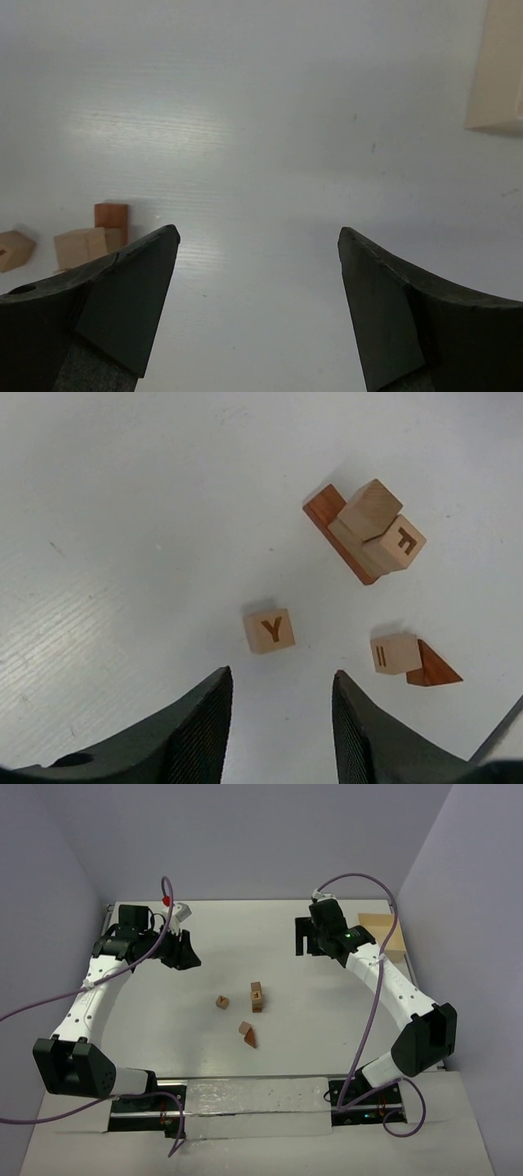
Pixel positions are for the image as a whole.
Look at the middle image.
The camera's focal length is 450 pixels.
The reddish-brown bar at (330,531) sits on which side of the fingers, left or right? right
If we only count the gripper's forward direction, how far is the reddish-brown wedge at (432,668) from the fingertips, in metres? 0.140 m
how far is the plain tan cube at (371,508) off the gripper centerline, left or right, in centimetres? right: 5.7 cm
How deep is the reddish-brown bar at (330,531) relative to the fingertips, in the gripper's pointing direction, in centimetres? 22.0 cm
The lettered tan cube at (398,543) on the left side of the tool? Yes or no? no
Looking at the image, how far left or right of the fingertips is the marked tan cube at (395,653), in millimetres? right: 87 mm
